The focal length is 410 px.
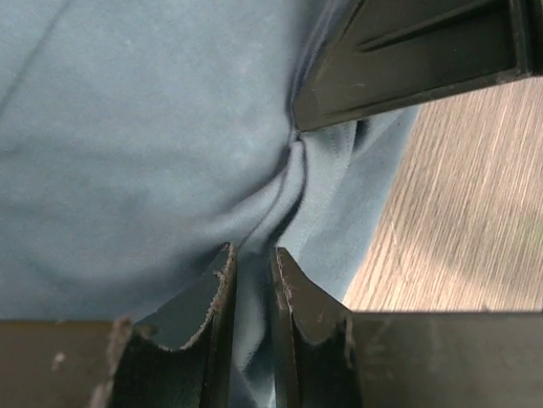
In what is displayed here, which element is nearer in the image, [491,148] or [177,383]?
[177,383]

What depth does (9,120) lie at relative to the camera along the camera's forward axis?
118 millimetres

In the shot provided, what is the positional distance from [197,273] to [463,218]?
15.4cm

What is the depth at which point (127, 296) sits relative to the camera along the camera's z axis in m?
0.135

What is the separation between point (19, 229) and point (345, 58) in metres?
0.121

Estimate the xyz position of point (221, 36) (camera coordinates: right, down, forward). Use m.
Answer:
(-0.019, -0.062, 0.152)

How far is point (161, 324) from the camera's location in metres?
0.078

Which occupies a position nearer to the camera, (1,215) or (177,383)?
(177,383)

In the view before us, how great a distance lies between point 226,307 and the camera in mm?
101

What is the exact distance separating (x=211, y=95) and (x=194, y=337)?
0.103m

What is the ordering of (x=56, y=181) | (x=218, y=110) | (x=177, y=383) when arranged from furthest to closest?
(x=218, y=110)
(x=56, y=181)
(x=177, y=383)

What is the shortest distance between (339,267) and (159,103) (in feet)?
0.316

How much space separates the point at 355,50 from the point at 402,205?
0.087 metres

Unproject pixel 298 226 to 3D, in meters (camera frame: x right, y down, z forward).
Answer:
(0.010, 0.009, 0.162)

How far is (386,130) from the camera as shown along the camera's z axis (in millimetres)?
189

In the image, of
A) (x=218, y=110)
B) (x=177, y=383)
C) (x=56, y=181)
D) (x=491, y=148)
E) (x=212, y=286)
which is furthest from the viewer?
(x=491, y=148)

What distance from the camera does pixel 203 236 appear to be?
0.145 m

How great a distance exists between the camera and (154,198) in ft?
0.459

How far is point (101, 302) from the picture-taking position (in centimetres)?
13.1

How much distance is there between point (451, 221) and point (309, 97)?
0.114 metres

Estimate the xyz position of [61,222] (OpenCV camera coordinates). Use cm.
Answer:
(-6.5, 0.6, 12.6)

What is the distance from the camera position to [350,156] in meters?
0.176
